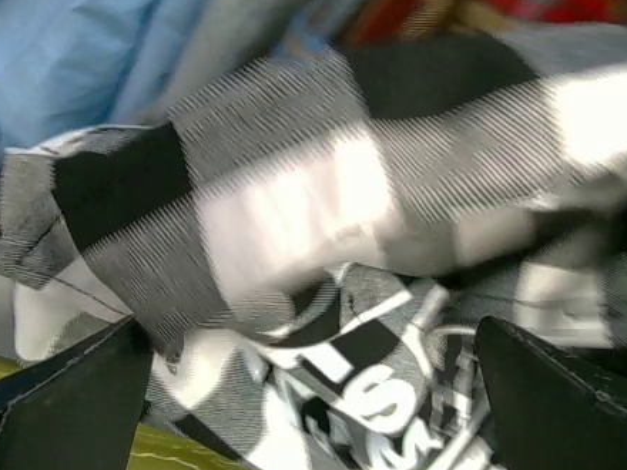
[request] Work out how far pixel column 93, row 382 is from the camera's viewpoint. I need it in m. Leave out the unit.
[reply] 0.111
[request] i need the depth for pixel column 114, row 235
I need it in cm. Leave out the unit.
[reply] 11.5
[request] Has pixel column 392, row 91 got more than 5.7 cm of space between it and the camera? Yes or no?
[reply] yes
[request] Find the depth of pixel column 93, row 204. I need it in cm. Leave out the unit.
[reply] 11.7
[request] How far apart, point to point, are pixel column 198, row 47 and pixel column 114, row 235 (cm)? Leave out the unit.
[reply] 14.8
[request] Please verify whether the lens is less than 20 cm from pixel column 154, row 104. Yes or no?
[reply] no
